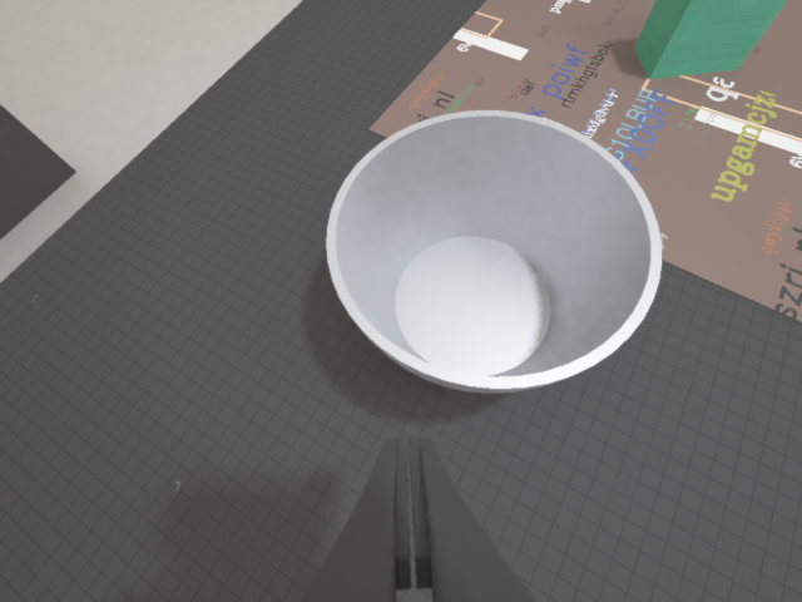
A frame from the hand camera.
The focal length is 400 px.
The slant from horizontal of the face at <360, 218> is 79 degrees.
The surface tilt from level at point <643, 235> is 83 degrees.
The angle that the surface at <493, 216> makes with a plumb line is 19 degrees.
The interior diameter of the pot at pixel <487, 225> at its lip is 13.3 cm.
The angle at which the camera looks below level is 65 degrees.
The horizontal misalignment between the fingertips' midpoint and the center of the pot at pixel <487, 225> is 9.9 cm.
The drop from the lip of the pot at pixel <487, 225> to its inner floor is 7.7 cm.
